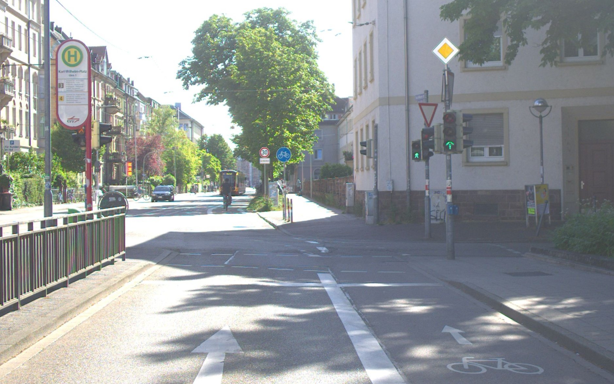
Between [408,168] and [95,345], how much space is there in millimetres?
26407

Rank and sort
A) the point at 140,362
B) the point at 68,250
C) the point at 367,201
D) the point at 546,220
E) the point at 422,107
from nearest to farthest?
the point at 140,362, the point at 68,250, the point at 546,220, the point at 422,107, the point at 367,201

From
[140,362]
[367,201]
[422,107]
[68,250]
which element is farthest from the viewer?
[367,201]

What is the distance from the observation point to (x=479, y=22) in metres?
29.7

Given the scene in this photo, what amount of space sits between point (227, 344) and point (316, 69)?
2667 inches

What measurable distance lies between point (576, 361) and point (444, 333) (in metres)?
2.12

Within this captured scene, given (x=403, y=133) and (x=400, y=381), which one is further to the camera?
(x=403, y=133)

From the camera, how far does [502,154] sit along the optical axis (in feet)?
117

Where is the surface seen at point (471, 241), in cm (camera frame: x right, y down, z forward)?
(448, 133, 3048)

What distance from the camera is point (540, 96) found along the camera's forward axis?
3479 cm

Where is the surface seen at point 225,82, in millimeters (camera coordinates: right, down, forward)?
(-5434, -7224, 74360)

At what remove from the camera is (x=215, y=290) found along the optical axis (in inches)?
634

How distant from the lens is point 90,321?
12509mm

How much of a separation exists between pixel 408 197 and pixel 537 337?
24.9m

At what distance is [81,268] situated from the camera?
1552 cm

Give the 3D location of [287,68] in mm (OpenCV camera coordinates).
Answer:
(-1154, -7203, 65729)

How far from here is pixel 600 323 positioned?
11.5 m

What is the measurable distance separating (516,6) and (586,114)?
641 centimetres

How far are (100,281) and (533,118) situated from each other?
21347 mm

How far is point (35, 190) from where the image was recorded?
74469mm

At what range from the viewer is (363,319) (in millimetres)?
12940

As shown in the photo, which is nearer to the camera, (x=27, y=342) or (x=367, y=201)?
(x=27, y=342)
